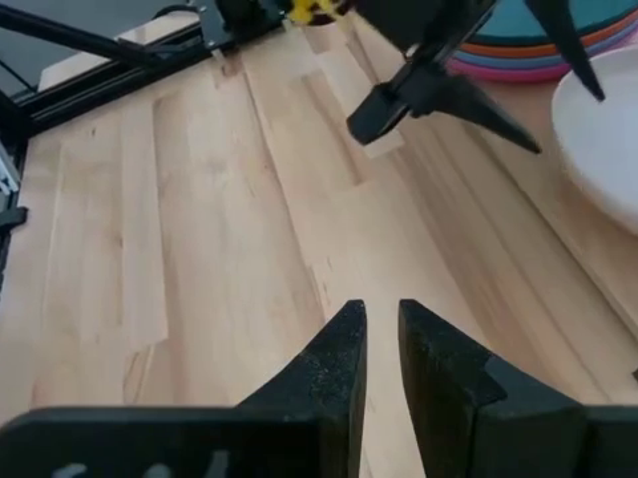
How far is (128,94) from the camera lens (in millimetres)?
653

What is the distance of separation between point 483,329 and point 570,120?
164 millimetres

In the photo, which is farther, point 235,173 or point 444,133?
point 235,173

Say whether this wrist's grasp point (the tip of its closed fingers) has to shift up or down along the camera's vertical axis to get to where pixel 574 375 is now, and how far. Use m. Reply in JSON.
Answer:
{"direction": "down", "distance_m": 0.074}

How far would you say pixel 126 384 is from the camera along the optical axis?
387 millimetres

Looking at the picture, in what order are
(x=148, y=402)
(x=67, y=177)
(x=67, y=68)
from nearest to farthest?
(x=148, y=402) → (x=67, y=177) → (x=67, y=68)

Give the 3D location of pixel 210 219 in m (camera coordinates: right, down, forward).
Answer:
(-0.113, -0.020, 0.466)

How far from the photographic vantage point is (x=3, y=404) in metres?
0.415

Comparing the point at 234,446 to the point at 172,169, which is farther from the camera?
the point at 172,169

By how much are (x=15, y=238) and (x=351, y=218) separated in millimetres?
421

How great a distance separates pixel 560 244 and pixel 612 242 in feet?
0.191

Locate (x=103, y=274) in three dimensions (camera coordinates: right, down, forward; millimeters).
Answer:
(-226, 37, 468)

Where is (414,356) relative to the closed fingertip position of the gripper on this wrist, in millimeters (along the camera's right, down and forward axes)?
(2, 5, -19)

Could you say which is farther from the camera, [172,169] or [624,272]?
[172,169]

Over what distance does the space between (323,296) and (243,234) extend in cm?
11.6

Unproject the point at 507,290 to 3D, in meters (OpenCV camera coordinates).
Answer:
(0.148, 0.040, 0.330)

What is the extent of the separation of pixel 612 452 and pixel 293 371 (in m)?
0.045

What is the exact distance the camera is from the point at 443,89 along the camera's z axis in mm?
251

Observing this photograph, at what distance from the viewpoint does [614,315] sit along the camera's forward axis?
295 millimetres

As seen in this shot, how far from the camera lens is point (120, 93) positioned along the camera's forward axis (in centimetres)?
65.1

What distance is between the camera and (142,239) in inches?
18.87

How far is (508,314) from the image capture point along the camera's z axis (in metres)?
0.320

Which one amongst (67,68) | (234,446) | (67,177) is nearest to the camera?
(234,446)

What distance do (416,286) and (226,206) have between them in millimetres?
224

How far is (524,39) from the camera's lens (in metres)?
0.323

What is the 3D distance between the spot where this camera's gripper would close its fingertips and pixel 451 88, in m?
0.189

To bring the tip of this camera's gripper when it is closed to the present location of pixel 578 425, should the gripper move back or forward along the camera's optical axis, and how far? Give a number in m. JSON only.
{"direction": "back", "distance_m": 0.071}
